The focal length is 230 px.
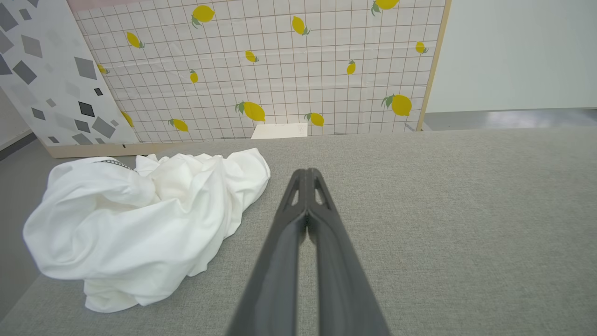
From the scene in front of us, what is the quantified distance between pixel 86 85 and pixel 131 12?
1.213ft

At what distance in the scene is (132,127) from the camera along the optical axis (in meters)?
0.98

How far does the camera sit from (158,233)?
0.19 meters

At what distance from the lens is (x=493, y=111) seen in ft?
3.35

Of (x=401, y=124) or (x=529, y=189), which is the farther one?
(x=401, y=124)

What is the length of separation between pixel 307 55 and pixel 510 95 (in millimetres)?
932

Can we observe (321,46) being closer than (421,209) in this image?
No

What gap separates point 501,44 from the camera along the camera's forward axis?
86.1cm

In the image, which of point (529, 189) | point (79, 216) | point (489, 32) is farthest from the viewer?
point (489, 32)

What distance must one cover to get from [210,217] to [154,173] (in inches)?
3.01

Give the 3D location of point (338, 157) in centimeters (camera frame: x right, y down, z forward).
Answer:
(6.8, -0.3, 36.7)

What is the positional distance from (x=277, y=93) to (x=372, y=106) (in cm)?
36.0

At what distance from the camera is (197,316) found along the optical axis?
0.652 feet

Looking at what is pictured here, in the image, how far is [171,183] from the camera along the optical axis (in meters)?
0.22

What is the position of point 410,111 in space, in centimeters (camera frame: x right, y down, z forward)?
(43.2, -18.2, 86.4)

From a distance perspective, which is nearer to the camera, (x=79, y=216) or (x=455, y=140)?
(x=79, y=216)

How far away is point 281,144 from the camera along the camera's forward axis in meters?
0.42

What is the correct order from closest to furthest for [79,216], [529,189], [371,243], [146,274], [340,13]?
[79,216], [146,274], [371,243], [529,189], [340,13]

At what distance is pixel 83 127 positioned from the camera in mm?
982

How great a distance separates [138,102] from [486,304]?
44.23 inches

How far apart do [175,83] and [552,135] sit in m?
1.05

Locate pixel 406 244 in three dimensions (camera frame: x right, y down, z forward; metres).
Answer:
(0.114, 0.088, 0.235)

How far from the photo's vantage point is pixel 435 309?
18.5cm
